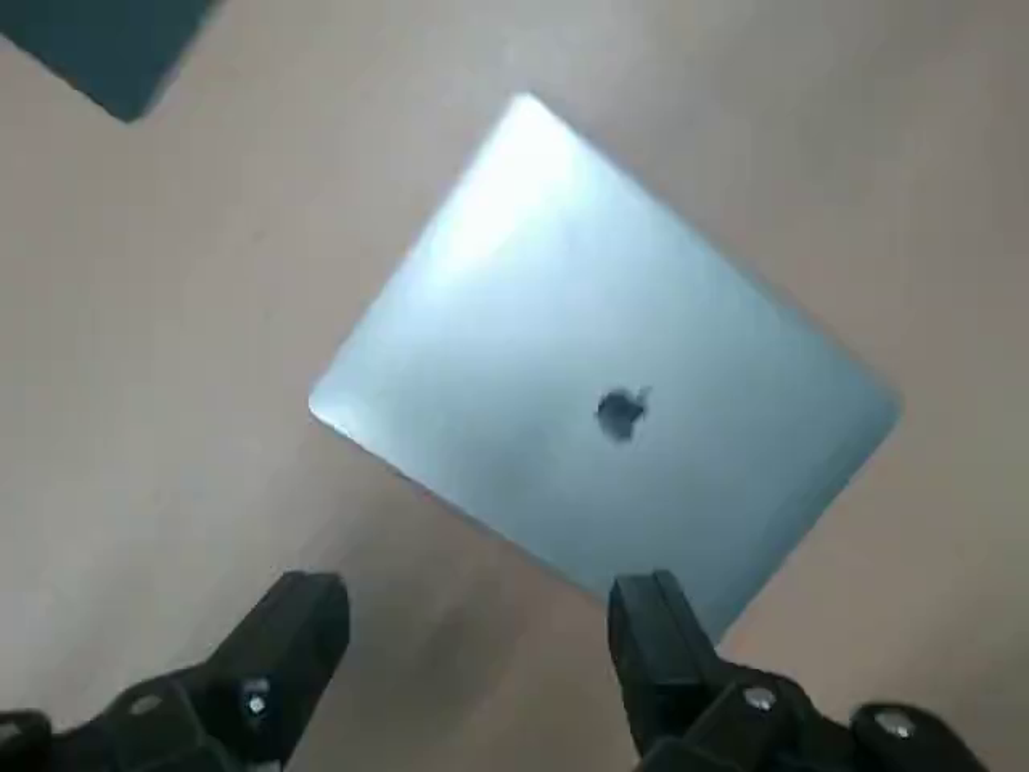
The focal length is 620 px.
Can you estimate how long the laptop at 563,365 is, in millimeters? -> Approximately 313 mm
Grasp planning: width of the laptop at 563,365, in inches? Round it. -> Approximately 9 in
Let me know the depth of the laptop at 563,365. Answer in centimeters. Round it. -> Approximately 38 cm
